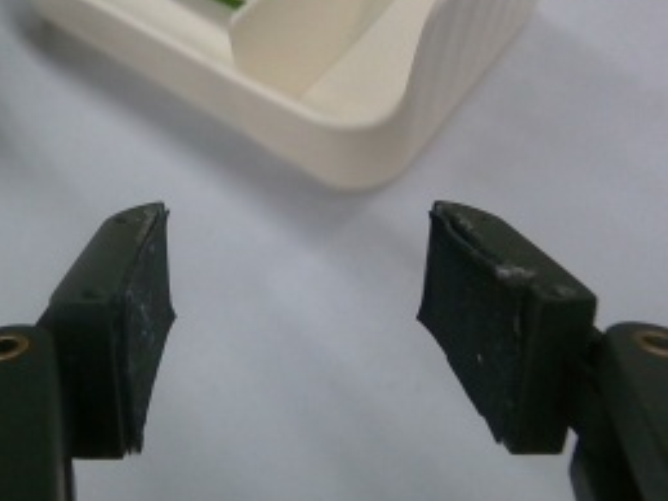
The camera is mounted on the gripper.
At what distance from the camera does the point at (545,384) appear?
A: 3.1 inches
B: 1.7 inches
C: 0.9 inches
-> A: 3.1 inches
If I'm looking through this camera, how far away is the point at (599,24)?
A: 4.8 inches
B: 2.5 inches
C: 9.3 inches
D: 1.3 inches
-> C: 9.3 inches
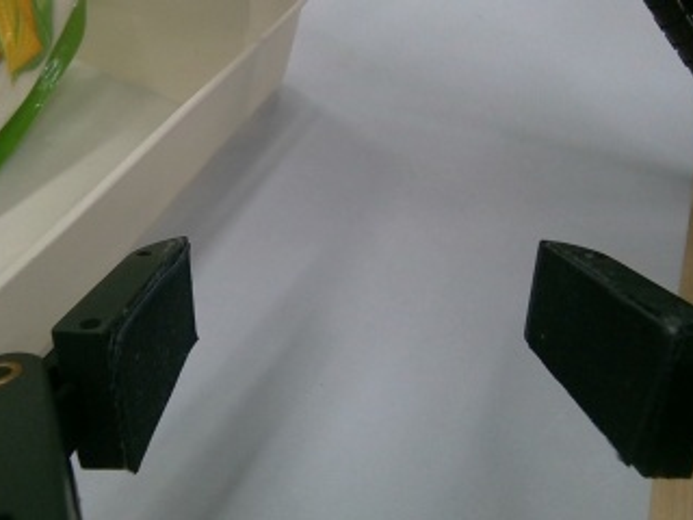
At what distance from the camera does the point at (289,423) appear?
A: 12.0 inches
B: 6.1 inches
-> B: 6.1 inches
If I'm looking through this camera, how far away is the point at (133,228)?
A: 6.4 inches
B: 4.1 inches
-> A: 6.4 inches
